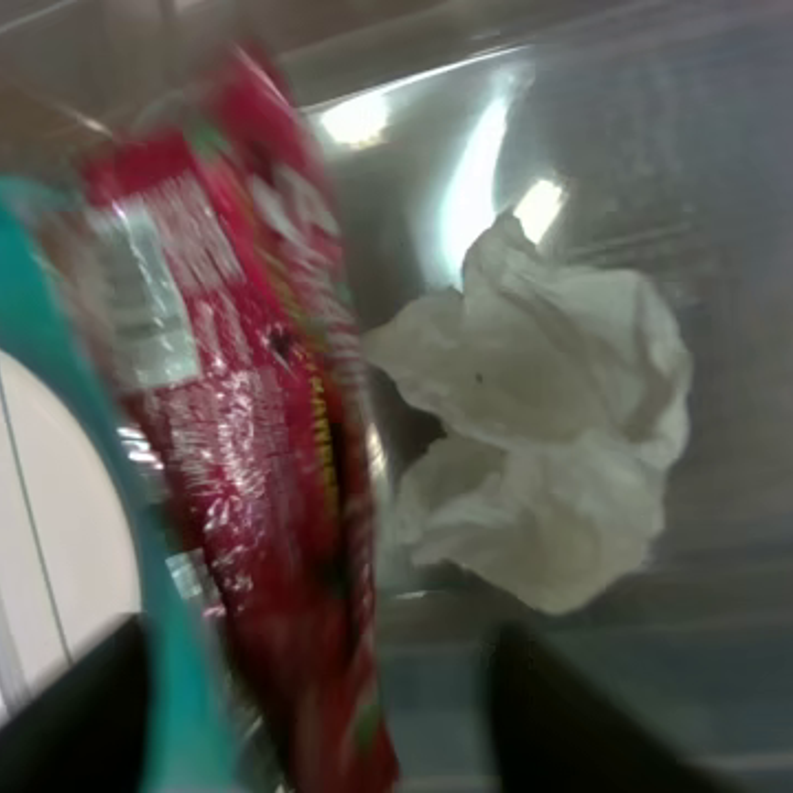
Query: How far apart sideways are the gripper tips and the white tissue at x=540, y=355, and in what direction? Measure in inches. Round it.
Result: My estimate is 2 inches to the right.
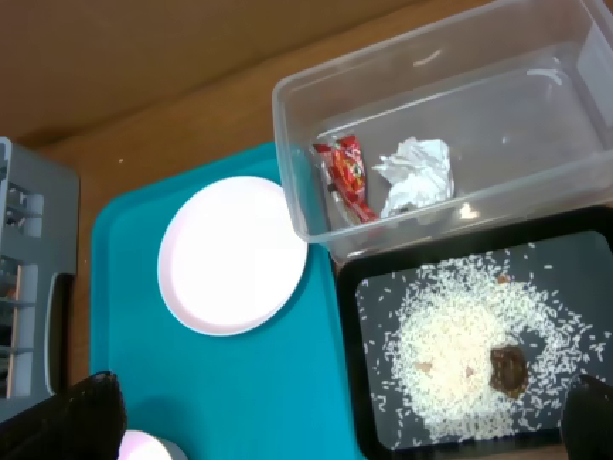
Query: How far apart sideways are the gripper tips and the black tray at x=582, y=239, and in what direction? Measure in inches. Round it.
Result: My estimate is 9 inches to the right.
